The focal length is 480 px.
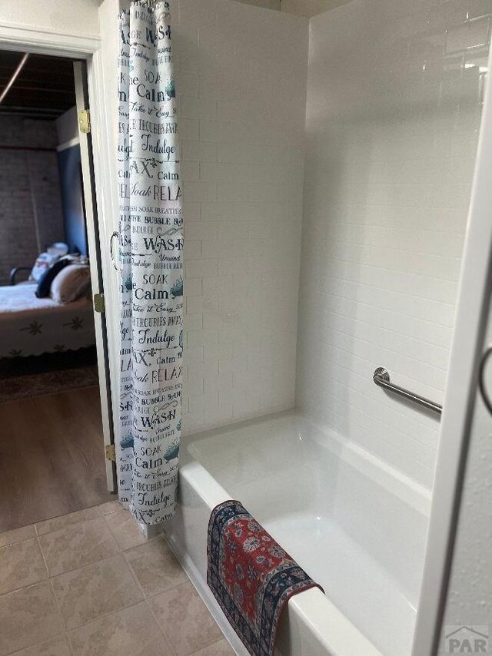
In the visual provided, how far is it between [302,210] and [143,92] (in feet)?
3.00

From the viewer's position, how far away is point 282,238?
231 cm

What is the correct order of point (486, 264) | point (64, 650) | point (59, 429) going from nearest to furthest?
point (486, 264), point (64, 650), point (59, 429)

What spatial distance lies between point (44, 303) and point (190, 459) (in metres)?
2.81

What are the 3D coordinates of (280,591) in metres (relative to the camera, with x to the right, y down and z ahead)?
(0.10, 0.76, 1.40)

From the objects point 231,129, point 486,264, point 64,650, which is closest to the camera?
point 486,264

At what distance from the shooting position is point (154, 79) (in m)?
1.75

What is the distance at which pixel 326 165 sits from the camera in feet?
7.07

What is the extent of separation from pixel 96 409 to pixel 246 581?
227 cm

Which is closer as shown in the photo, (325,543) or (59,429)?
(325,543)

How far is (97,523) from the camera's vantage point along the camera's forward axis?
7.79 ft

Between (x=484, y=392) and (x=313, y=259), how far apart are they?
5.81ft

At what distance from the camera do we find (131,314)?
1990 mm

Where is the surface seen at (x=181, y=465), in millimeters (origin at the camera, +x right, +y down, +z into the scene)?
(-277, 588, 2064)

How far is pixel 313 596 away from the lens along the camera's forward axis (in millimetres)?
1376

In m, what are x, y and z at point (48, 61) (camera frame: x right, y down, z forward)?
(-1.43, -1.94, 3.52)

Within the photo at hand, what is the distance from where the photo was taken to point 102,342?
234 cm

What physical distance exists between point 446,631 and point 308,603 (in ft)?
2.50

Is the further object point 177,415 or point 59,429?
point 59,429

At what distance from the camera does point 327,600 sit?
54.5 inches

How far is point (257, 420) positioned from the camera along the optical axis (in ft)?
7.96

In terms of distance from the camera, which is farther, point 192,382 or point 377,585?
point 192,382

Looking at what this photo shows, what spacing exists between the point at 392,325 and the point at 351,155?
28.7 inches
